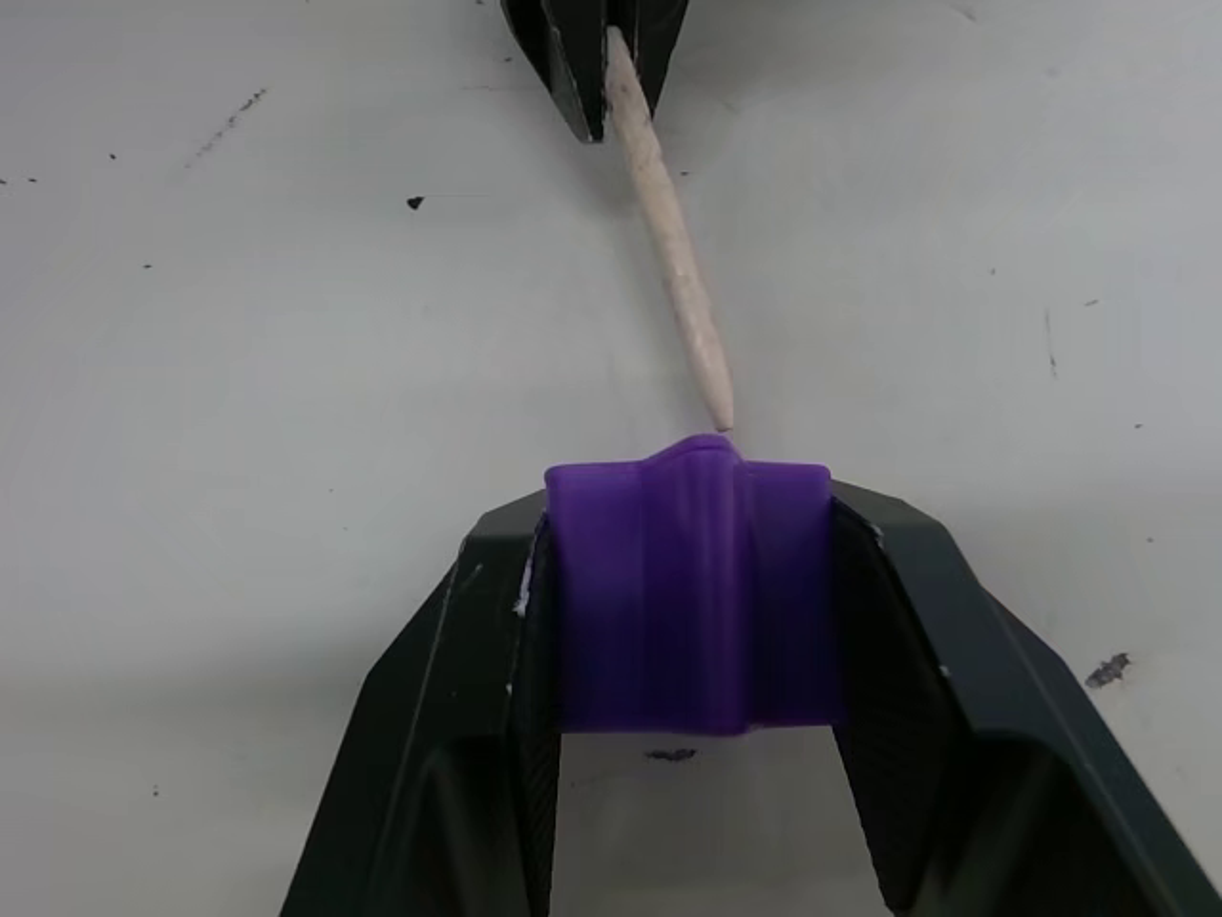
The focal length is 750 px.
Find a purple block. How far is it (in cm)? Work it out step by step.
Pixel: (694, 549)
Endpoints: (686, 440), (699, 732)
Apparent size = √((699 - 686)² + (732 - 440)²) = 292 px
Physical size ≈ 3.0 cm
Distance = focal length · physical size / apparent size = 750 · 3.0 / 292 = 7.7 cm
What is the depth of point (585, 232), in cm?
11.5
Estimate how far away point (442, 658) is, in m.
0.065
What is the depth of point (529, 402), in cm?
10.7
